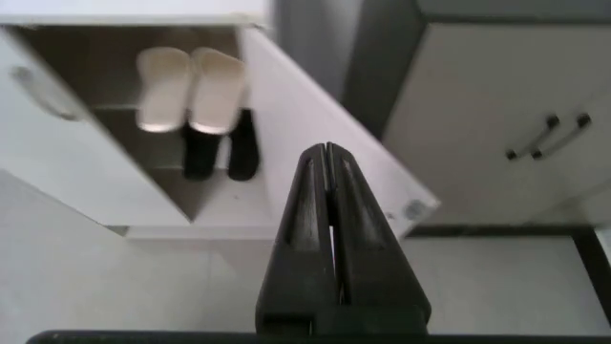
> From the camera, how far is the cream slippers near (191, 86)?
From the viewpoint of this photo, the cream slippers near (191, 86) is 0.557 m away.
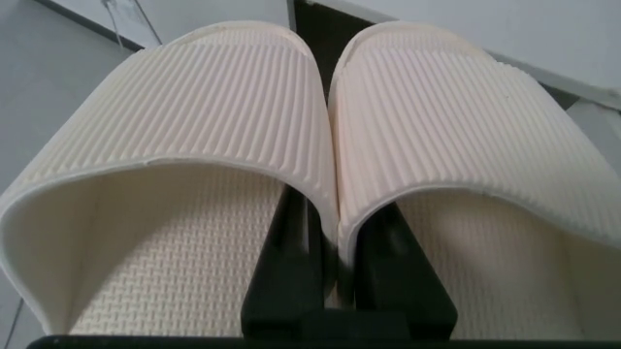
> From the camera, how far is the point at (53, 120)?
From the viewpoint of this photo, the point at (53, 120) is 1.238 m away.
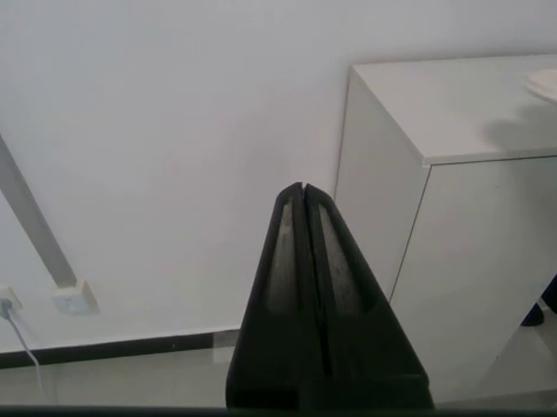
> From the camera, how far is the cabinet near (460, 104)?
From the viewpoint of this photo, the cabinet near (460, 104) is 0.441 m away.
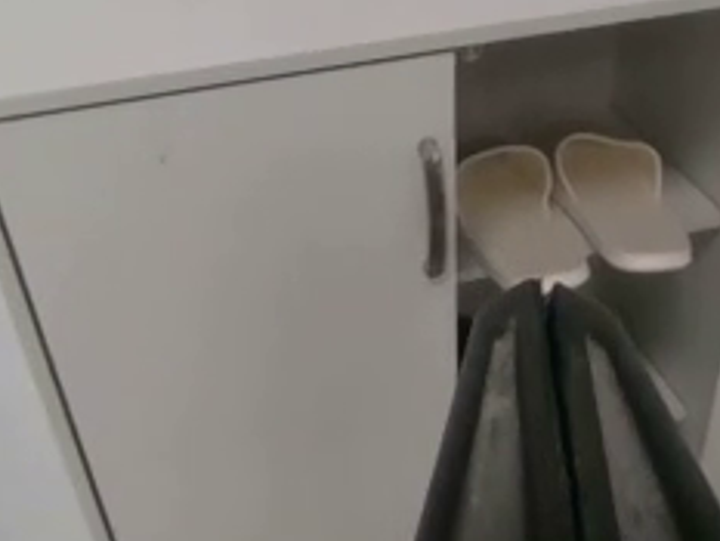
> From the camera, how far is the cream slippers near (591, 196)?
From the viewpoint of this photo, the cream slippers near (591, 196) is 0.730 m away.
